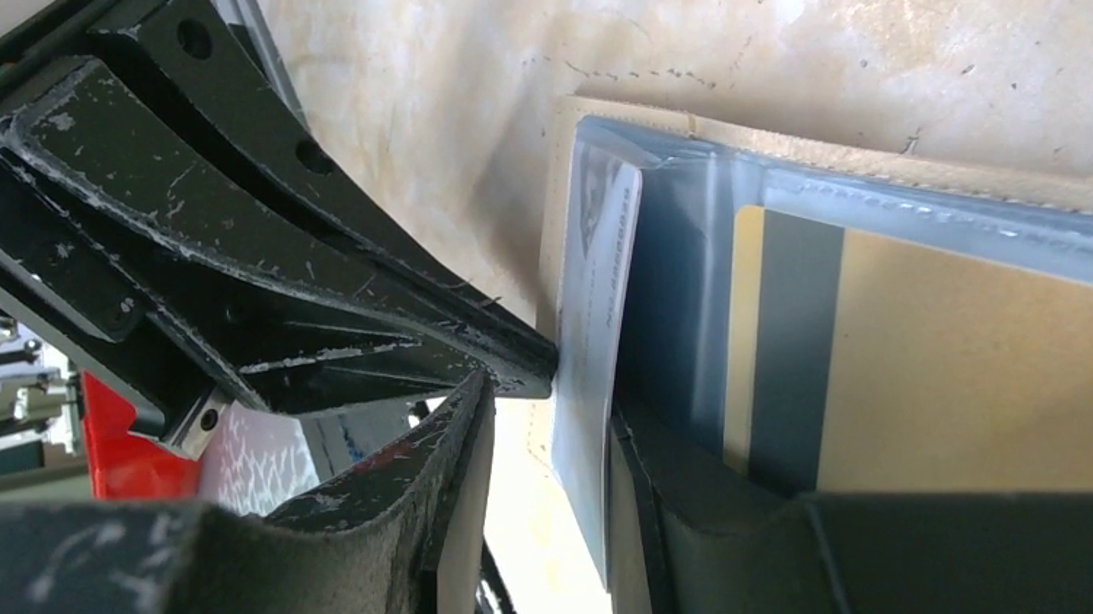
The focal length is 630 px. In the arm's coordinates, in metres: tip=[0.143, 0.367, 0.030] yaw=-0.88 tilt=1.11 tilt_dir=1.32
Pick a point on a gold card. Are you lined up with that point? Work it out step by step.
Gold card: at (965, 365)
Where the gripper would land if lowered straight down: (608, 373)
Gap right in the picture: about 0.085 m
Gap up in the picture: about 0.014 m
Picture right, in the arm's axes = (cos(yaw), sin(yaw)) = (cos(-0.88), sin(-0.88)) = (0.637, -0.771)
Picture up, in the arm's axes = (-sin(yaw), cos(yaw)) = (0.771, 0.637)
Move = gap right * picture right + gap up * picture up = 0.085 * (0.637, -0.771) + 0.014 * (0.771, 0.637) = (0.065, -0.057) m
Target = tip + move = (0.143, 0.367) + (0.065, -0.057) = (0.208, 0.310) m
Length of the move = sqrt(0.065^2 + (-0.057)^2) = 0.086 m
Lined up (within 0.02 m)? 0.086 >= 0.02, so no
